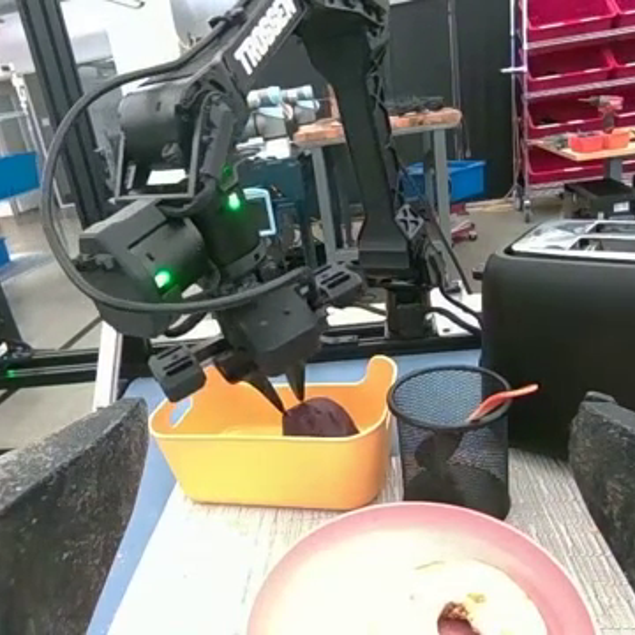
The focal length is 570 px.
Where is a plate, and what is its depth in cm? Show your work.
Pixel: (411, 574)
Endpoints: (272, 567), (561, 567)
Apparent span = 561 − 272 = 289 px
Real span ≈ 17.7 cm
Depth = focal length × real span ÷ apparent span = 570 × 17.7 ÷ 289 = 34.9 cm
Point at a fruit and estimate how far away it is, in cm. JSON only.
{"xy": [320, 418], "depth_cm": 47.8}
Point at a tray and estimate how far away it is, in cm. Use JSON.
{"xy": [270, 448], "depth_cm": 43.4}
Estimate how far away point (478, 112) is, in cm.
363.1
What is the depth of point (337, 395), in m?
0.564
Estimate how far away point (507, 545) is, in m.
0.359
